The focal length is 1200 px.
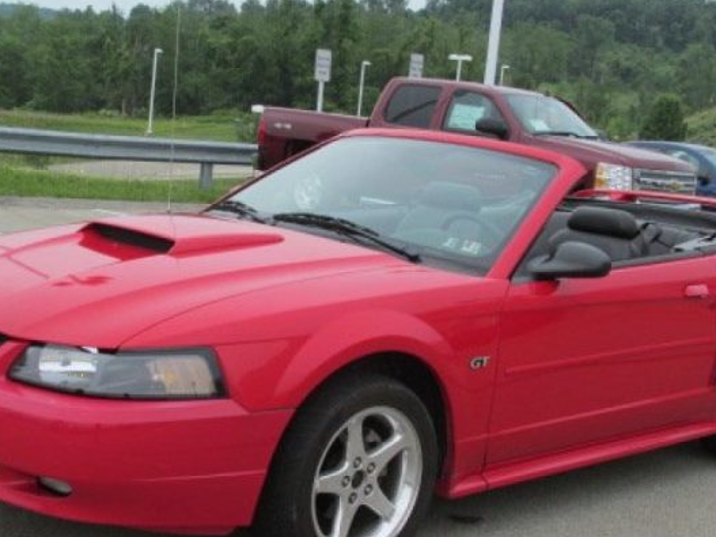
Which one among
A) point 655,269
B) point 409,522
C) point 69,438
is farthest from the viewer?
point 655,269

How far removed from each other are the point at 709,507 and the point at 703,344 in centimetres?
70

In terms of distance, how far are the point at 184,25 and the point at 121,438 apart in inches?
92.6

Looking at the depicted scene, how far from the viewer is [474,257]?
4.48 meters

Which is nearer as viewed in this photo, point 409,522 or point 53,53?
point 409,522

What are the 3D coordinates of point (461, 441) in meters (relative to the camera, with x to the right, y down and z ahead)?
(0.36, 0.61, 4.22)

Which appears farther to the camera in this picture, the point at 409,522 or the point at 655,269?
the point at 655,269

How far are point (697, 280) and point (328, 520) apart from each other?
2148 millimetres

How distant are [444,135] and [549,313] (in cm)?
119

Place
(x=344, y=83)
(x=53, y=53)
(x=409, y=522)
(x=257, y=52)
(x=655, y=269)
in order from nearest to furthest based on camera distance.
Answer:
(x=409, y=522), (x=655, y=269), (x=53, y=53), (x=257, y=52), (x=344, y=83)

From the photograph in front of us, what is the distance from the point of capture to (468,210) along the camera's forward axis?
4747 millimetres

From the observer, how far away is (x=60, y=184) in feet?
56.2

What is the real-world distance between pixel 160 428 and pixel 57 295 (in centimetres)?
61

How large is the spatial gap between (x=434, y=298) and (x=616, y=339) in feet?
3.40

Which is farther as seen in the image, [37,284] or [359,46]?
[359,46]

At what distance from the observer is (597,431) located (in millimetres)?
4833

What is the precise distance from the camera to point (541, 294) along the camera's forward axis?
4.43 metres

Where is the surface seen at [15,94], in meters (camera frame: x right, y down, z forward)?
(-2.72, -1.38, 9.53)

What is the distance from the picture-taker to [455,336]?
411 centimetres

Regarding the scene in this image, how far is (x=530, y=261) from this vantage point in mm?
4521

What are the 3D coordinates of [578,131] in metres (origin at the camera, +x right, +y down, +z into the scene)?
(2.82, -1.75, 15.44)

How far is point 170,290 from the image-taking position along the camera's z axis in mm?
3745

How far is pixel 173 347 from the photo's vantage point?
137 inches
